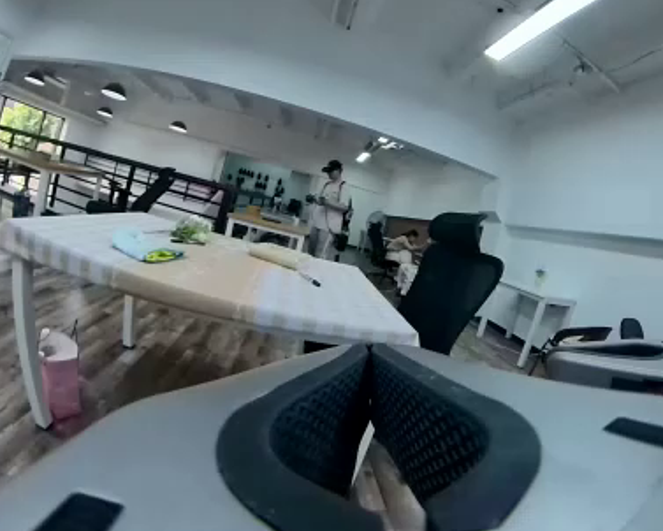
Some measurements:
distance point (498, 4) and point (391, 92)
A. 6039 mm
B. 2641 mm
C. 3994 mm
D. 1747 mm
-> D. 1747 mm
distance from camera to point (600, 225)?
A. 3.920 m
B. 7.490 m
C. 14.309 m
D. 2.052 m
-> D. 2.052 m
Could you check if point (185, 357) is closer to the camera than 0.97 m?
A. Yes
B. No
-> B. No
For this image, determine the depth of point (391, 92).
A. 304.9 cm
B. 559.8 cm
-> A. 304.9 cm
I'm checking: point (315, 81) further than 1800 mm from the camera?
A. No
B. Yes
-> B. Yes
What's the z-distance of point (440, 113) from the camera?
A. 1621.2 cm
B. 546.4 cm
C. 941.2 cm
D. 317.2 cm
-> D. 317.2 cm
